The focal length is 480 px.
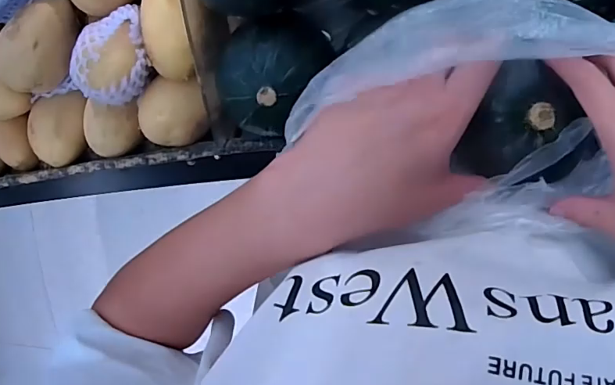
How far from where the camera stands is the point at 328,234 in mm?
238

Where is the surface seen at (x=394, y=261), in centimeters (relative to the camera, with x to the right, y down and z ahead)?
(3.8, 3.1, 21.0)

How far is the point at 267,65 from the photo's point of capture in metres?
0.300

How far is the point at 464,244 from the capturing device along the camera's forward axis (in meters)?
0.231

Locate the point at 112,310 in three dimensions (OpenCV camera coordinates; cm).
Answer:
(-13.3, 7.2, 29.4)

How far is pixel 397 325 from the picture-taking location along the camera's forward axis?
177 mm

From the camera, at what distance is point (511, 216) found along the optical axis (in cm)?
25.4

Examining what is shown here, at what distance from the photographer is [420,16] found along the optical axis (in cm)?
22.5

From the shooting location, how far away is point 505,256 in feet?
0.728

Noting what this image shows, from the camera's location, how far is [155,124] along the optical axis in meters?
0.361

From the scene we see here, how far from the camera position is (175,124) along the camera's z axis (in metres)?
0.358

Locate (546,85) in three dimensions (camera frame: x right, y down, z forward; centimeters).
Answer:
(13.4, -6.4, 24.8)
